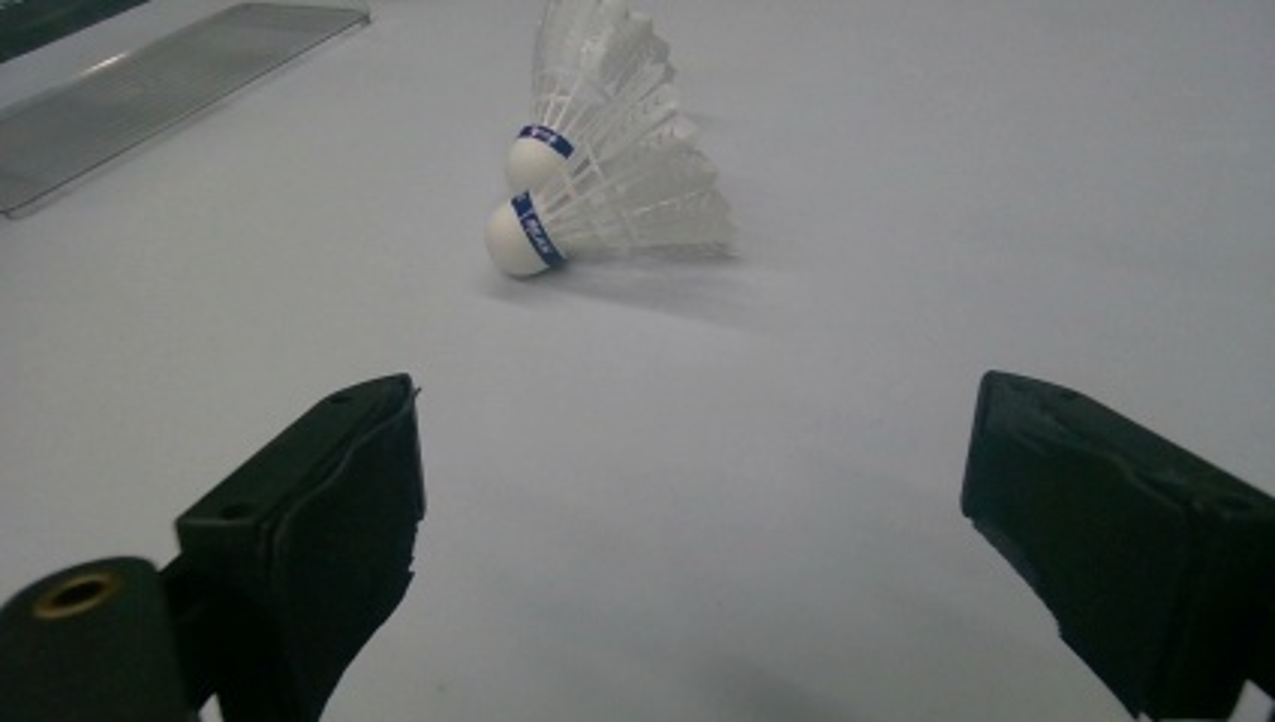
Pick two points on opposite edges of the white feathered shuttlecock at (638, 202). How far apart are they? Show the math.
True size ≈ 7.5 cm
Edges: (492, 219), (719, 194)
Size in the image = √((719 - 492)² + (219 - 194)²) = 228 px
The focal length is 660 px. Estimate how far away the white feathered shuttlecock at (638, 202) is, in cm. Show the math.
Depth = focal length × true size / size in the image = 660 × 7.5 / 228 = 21.7 cm
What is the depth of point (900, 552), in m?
0.145
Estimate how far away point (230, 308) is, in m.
0.240
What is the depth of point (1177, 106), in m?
0.255
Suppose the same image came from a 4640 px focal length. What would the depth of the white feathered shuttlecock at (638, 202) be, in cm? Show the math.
Depth = focal length × true size / size in the image = 4640 × 7.5 / 228 = 152.6 cm
